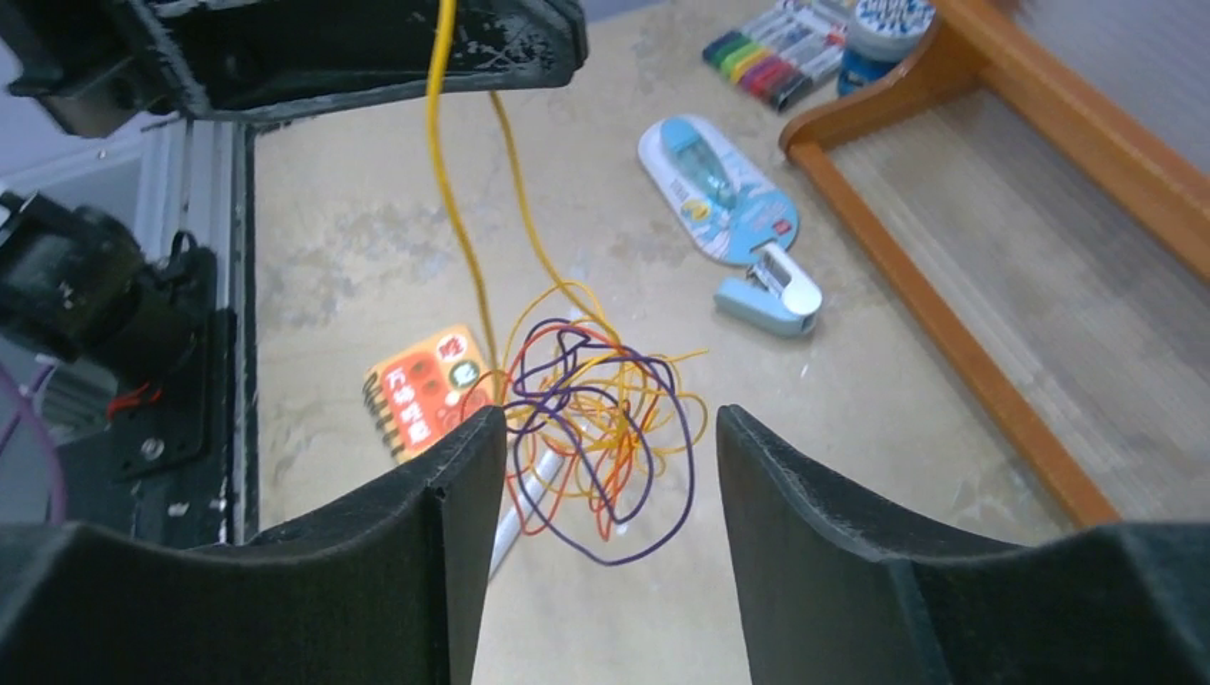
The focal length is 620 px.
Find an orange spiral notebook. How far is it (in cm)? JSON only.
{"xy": [417, 386], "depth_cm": 43.2}
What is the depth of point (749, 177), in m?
0.49
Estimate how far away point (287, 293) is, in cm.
50.4
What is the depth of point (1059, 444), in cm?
34.4
